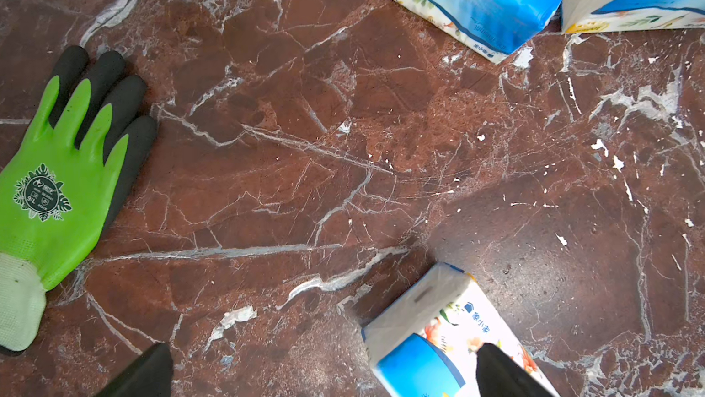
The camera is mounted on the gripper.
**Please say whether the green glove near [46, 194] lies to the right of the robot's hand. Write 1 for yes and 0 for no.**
0

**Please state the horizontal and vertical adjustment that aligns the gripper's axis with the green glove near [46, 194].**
The in-plane displacement from the gripper axis to the green glove near [46, 194] amounts to 23.1 centimeters left and 3.2 centimeters down.

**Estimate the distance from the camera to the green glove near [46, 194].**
The green glove near [46, 194] sits about 25.4 centimeters away.

